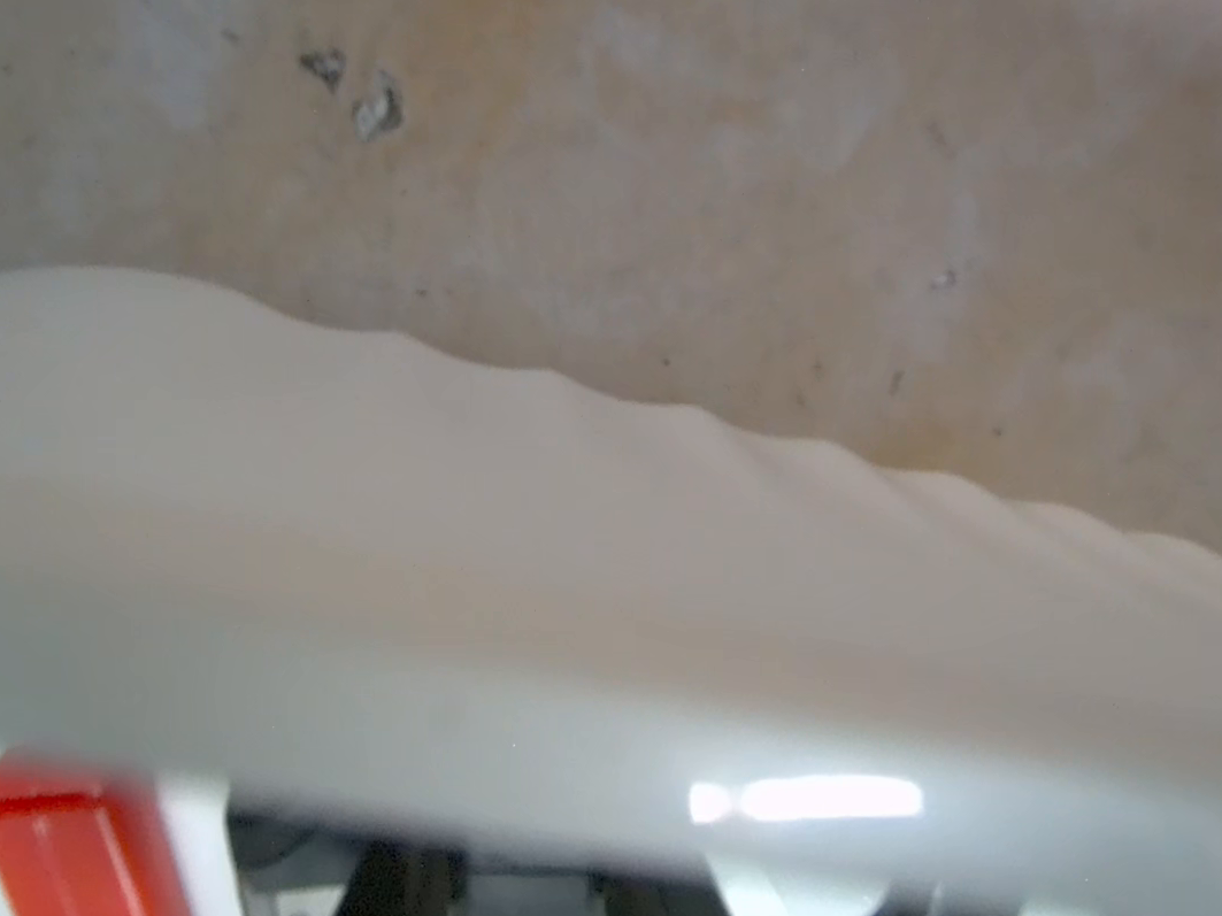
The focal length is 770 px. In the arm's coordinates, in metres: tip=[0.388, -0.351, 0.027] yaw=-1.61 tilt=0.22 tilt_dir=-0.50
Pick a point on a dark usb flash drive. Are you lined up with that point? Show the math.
Dark usb flash drive: at (292, 913)
Where the gripper would land: (557, 791)
Offset right in the picture ≈ -0.034 m
Offset up in the picture ≈ -0.013 m
Picture right, in the arm's axes = (cos(yaw), sin(yaw)) = (cos(-1.61), sin(-1.61)) = (-0.039, -0.999)
Picture up, in the arm's axes = (-sin(yaw), cos(yaw)) = (0.999, -0.039)
Move = offset right × picture right + offset up × picture up = -0.034 × (-0.039, -0.999) + (-0.013) × (0.999, -0.039) = (-0.012, 0.034) m
Goal = tip + move = (0.388, -0.351) + (-0.012, 0.034) = (0.376, -0.317) m
Distance to move = √((-0.012)² + 0.034²) = 0.036 m
Lined up (within 0.02 m)? 0.036 ≥ 0.02, so no
